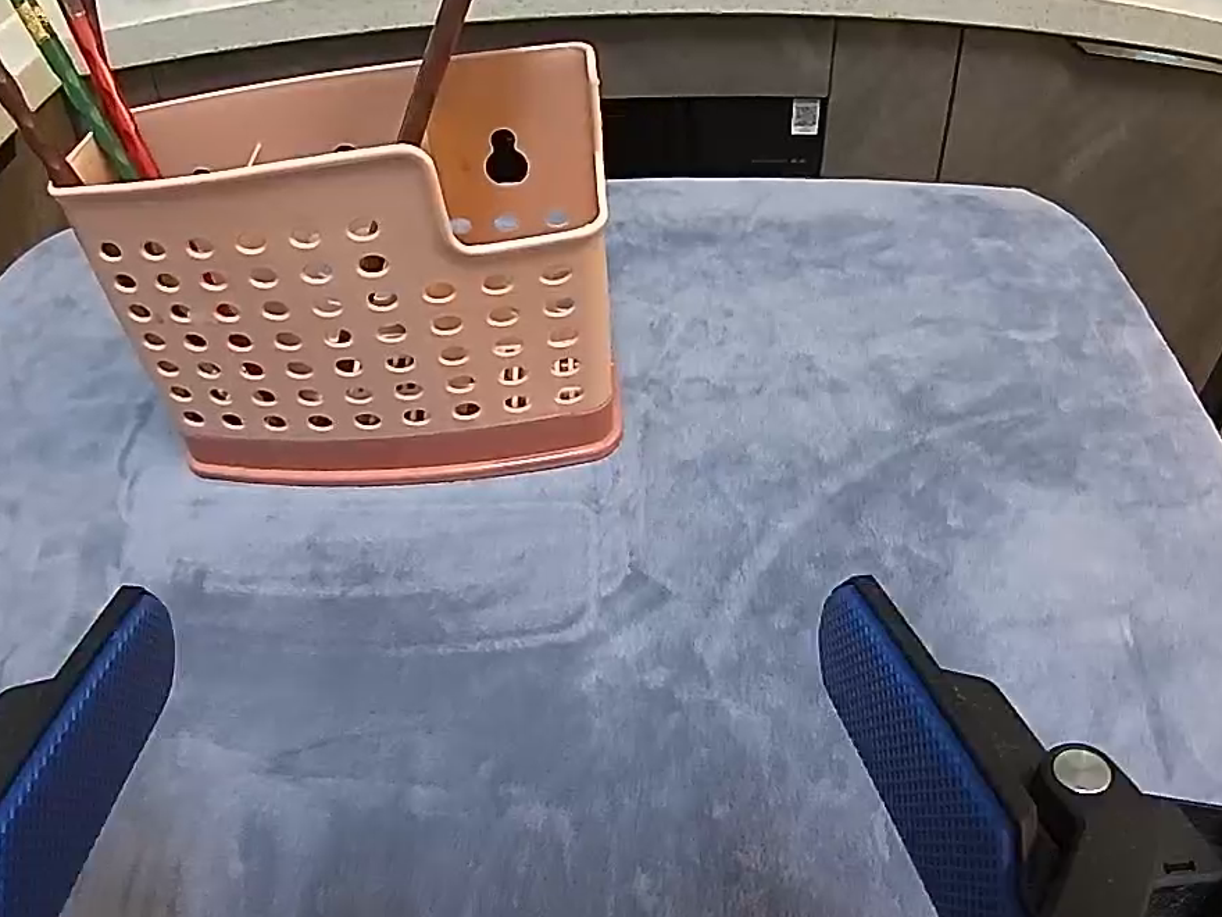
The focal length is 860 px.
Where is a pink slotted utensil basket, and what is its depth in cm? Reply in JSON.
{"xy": [343, 303], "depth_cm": 28.0}
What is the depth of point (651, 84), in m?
0.68
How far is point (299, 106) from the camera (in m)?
0.30
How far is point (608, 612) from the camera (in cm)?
28.2
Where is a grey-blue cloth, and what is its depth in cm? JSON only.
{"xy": [497, 892], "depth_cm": 21.4}
